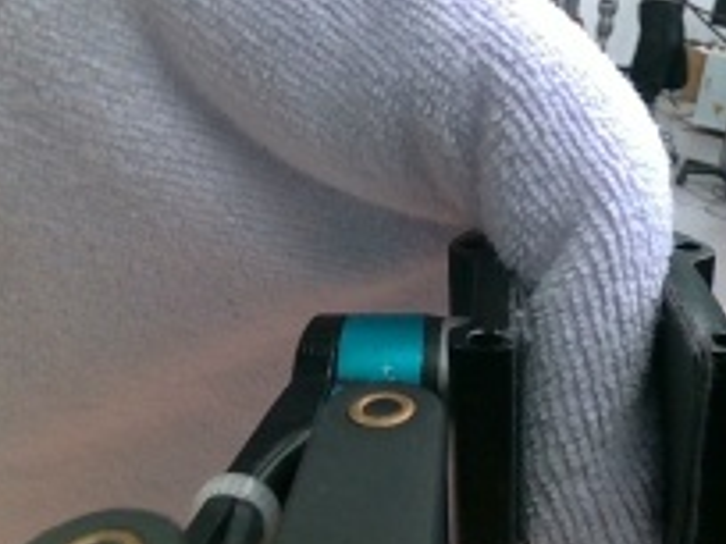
point-to-point distance the point at 713,151–the towel at pixel 279,215: 4752 millimetres
the towel at pixel 279,215 compared to the point at 713,151, nearer: the towel at pixel 279,215
sensor-to-point at 172,268 distance: 117 millimetres
the point at 30,204 depth: 116 millimetres
